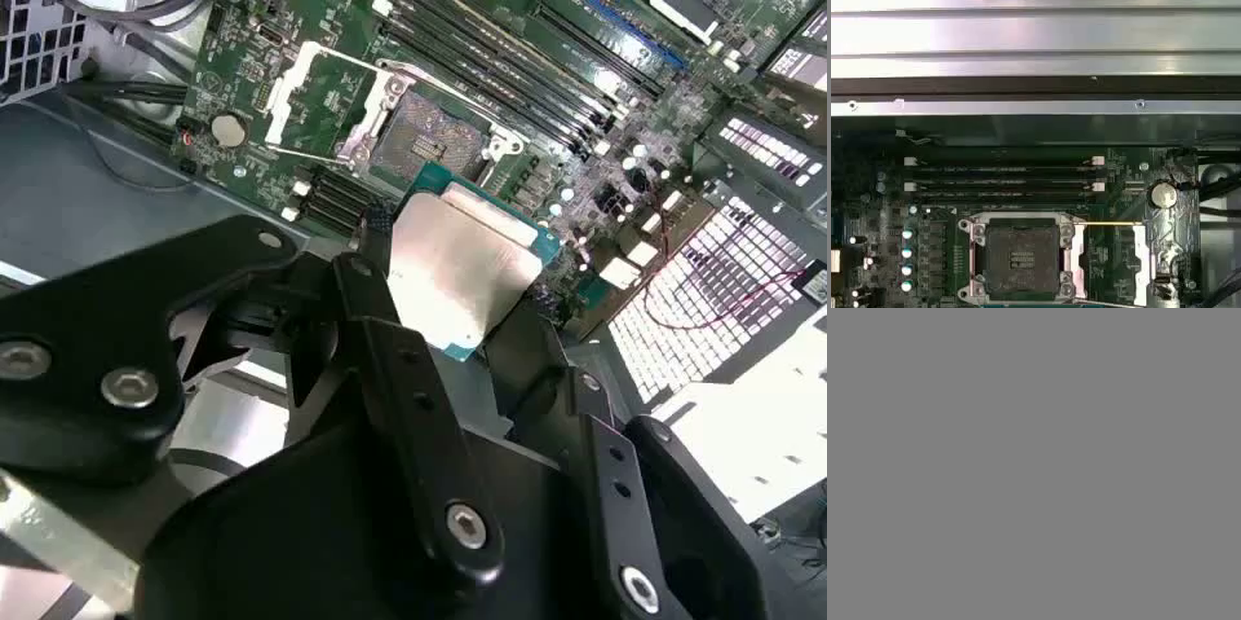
[request] Is the surface at (1015, 223) more remote from the camera than the surface at (1232, 123)? (yes/no)
[reply] Yes
[request] What's the depth to the surface at (924, 242)?
[reply] It's about 341 millimeters away.
[request] Is the surface at (869, 211) less than 100 millimeters out from the lens? (yes/no)
[reply] No
[request] What's the distance to the surface at (1086, 232) from the camera position?
[reply] Looks like 348 millimeters.
[request] How far is the surface at (832, 19) from where the picture was taken?
[reply] It's about 388 millimeters away.
[request] I'm checking: the surface at (864, 253) further than 800 millimeters from the camera? (yes/no)
[reply] No
[request] What is the distance between the surface at (1015, 223) and the surface at (1232, 123), measured point to point?
[reply] Around 173 millimeters.
